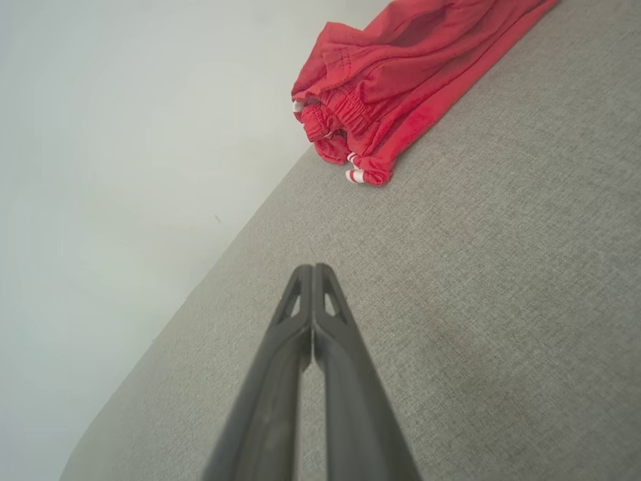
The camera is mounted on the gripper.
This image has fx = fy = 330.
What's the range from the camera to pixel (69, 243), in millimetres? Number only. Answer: 601
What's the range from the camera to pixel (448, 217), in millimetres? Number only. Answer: 197
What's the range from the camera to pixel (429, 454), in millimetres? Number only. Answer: 136
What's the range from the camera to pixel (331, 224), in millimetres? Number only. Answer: 283
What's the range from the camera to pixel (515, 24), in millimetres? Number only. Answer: 239
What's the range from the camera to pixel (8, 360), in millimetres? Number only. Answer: 664
